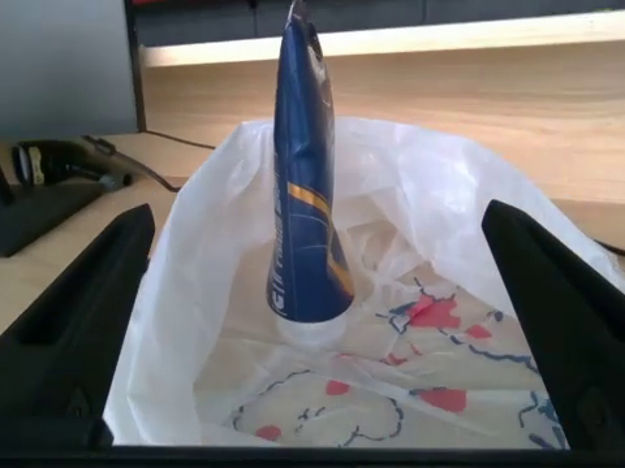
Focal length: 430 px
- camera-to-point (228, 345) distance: 26.3 cm
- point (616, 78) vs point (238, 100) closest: Point (616, 78)
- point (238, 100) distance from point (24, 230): 27.9 cm
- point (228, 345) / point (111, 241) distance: 18.0 cm
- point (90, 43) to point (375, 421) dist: 40.9 cm
